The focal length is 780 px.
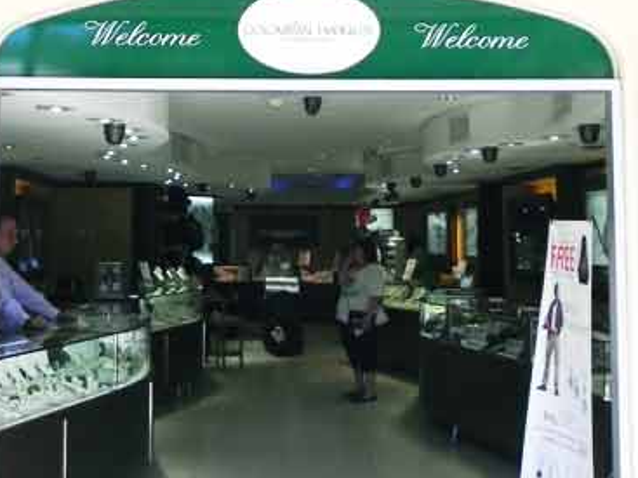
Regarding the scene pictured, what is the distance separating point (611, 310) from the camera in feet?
10.5

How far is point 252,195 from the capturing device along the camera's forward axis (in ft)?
47.5

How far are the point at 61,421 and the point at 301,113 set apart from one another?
4.25 meters

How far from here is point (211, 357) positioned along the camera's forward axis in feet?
34.9

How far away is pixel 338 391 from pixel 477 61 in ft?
18.3

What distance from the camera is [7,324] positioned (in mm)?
3853

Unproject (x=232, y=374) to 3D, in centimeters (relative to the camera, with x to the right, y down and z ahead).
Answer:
(-106, 164, 944)

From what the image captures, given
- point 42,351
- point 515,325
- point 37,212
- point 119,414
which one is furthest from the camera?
point 37,212

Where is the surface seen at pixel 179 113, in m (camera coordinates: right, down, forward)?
(-1.32, -1.19, 7.31)

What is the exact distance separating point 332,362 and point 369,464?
504cm

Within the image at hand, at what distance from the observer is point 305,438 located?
20.0 feet

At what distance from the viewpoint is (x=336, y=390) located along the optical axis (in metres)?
8.29

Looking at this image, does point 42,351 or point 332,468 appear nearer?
point 42,351

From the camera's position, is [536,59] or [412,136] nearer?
[536,59]

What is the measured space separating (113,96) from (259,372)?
16.5 ft

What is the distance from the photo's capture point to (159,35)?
301 cm

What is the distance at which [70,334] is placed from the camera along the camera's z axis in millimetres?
4134

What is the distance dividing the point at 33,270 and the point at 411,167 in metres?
5.14

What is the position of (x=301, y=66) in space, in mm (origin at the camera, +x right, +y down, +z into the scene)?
(-72, -685, 3075)

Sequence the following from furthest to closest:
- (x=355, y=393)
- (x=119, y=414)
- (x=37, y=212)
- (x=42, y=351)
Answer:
(x=37, y=212) → (x=355, y=393) → (x=119, y=414) → (x=42, y=351)

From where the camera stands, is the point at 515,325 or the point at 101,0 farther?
the point at 515,325

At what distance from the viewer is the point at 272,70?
3054 mm

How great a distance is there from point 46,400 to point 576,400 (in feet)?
8.05
